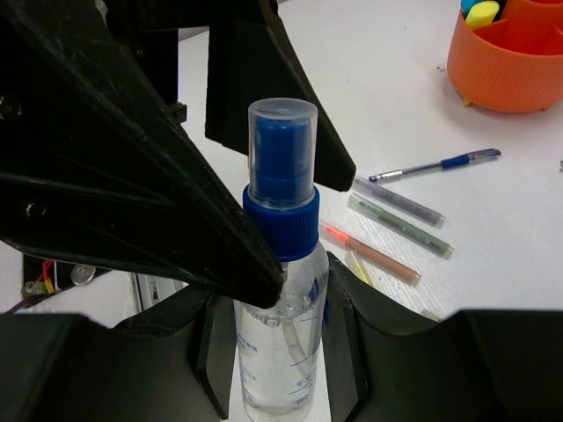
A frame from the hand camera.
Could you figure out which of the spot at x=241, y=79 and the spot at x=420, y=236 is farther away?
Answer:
The spot at x=420, y=236.
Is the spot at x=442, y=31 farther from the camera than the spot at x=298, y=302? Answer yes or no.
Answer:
Yes.
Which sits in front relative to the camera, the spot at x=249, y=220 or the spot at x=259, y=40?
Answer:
The spot at x=249, y=220.
